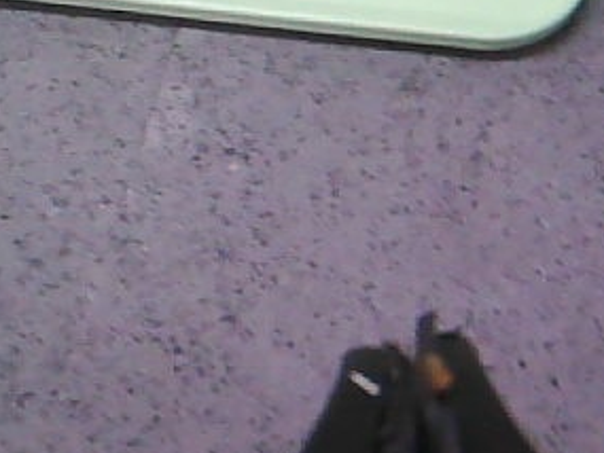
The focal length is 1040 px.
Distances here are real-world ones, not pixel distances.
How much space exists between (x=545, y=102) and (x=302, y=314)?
109 mm

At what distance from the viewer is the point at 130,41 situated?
1.192 ft

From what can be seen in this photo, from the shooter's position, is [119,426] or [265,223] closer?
[119,426]

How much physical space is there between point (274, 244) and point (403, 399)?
0.221 m

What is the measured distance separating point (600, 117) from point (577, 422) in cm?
10.4

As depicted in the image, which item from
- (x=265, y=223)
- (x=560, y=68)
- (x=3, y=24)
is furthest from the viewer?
(x=3, y=24)

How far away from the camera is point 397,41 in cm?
35.4

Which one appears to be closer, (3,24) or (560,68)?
(560,68)

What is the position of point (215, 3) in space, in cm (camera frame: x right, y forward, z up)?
(-2.9, 35.2, 7.6)

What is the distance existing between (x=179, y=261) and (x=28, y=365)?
0.050 meters

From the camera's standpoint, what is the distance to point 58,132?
0.345m

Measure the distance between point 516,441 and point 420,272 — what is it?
0.725 ft

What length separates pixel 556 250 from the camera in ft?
1.021

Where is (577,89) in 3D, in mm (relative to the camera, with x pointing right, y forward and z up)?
(92, 340, 45)

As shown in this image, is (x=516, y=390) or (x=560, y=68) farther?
(x=560, y=68)

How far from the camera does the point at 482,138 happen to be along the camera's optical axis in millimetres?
333

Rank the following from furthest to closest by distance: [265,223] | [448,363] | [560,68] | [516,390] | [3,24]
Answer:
1. [3,24]
2. [560,68]
3. [265,223]
4. [516,390]
5. [448,363]

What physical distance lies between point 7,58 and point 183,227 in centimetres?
9.3

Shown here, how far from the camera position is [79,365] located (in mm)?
305

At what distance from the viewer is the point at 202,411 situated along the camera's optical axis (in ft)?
0.969

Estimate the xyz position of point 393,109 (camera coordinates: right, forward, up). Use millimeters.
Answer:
(30, 342, 39)

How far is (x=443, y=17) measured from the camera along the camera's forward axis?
35.6cm

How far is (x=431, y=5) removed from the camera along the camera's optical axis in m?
0.360
